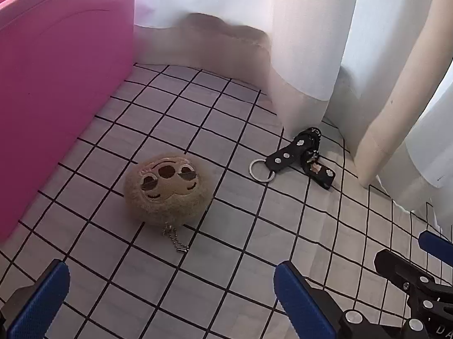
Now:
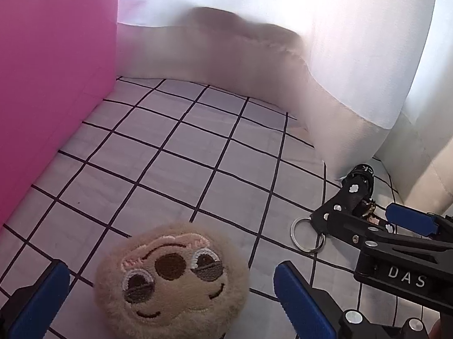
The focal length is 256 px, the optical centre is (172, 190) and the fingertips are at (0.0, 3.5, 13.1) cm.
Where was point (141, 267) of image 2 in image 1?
[150, 172]
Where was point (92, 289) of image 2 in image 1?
[119, 196]
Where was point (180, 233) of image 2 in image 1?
[173, 156]
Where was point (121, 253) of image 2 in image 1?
[140, 167]
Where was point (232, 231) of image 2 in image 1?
[209, 164]
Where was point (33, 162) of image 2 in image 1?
[79, 122]
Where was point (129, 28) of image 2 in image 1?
[142, 29]
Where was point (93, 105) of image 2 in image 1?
[117, 84]
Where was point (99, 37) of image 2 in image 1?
[121, 37]
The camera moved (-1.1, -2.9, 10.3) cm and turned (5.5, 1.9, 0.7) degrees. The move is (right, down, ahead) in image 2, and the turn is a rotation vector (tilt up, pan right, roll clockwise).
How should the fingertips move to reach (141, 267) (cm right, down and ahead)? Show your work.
Same point in image 1: (150, 172)
Lens distortion: small
Corrected for the turn = (150, 172) rotated by (-5.5, -1.9, -0.7) degrees = (141, 197)
Disparity in y = 197 - 267 = -70 px
Pixels from centre = 197 - 190 = 7 px
Depth = (focal length · move down - pixels from centre · move ahead) / disparity = (256 · (-2.9) - 7 · 10.3) / (-70) = (-742.4 - 72.1) / (-70) = -814.5 / (-70) = 11.6 cm
Right of the camera = (x - centre x) · depth / focal length = (141 - 172) · 11.6 / 256 = -1.4 cm
Down from the camera = (y - centre y) · depth / focal length = (267 - 190) · 11.6 / 256 = 3.5 cm
Offset = (right, down, depth) - fingertips = (-1.4, 3.5, 11.6) - (0.0, 3.5, 13.1) = (-1.4, 0.0, -1.5) cm
If I closed now, would that point be between the fingertips? yes
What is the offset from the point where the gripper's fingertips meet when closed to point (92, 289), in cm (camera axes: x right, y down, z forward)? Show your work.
Same point in image 1: (119, 196)
Lens distortion: too large to triangulate
Depth ≈ 14.1 cm
Right of the camera ≈ -4.8 cm
Down from the camera ≈ 6.0 cm
Offset = (right, down, depth) - fingertips = (-4.8, 6.0, 14.1) - (0.0, 3.5, 13.1) = (-4.8, 2.5, 1.0) cm
If I closed now, would that point be between the fingertips? no
